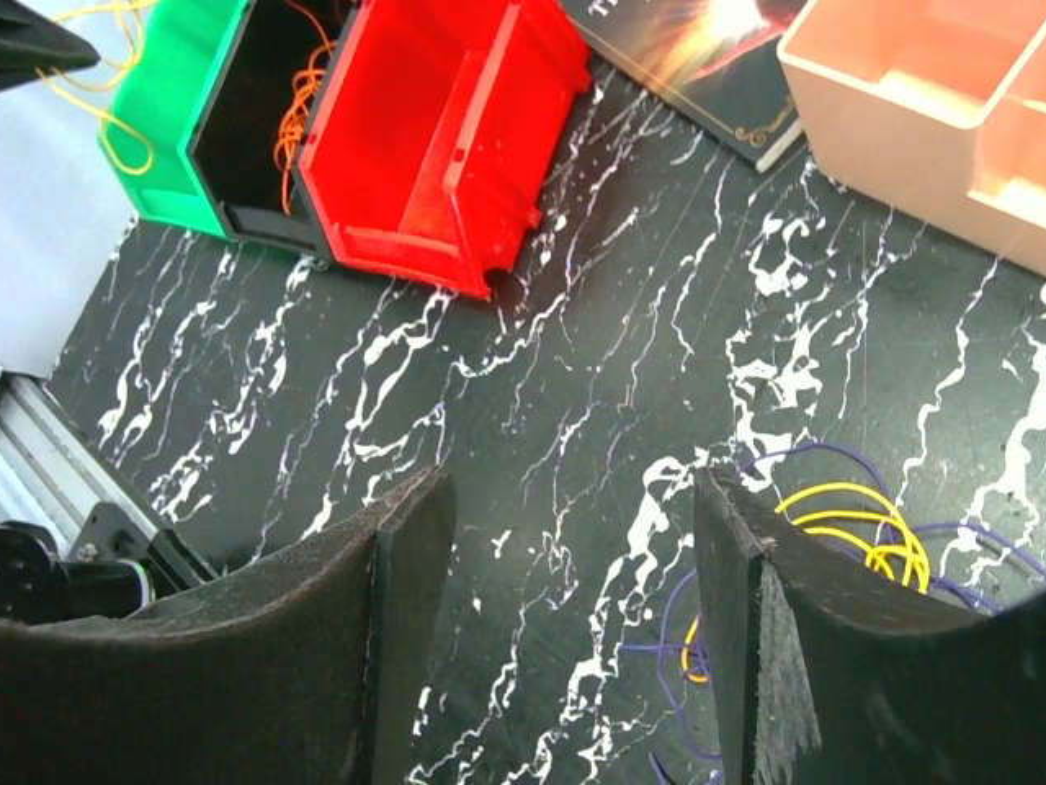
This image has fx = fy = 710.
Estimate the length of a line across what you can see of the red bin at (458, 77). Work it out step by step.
Physical size ≈ 13.8 cm
Edge pixels: (322, 86), (546, 168)
Size in pixels = √((546 - 322)² + (168 - 86)²) = 239 px
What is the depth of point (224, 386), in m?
0.515
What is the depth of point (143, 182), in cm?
54.7
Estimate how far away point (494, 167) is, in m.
0.370
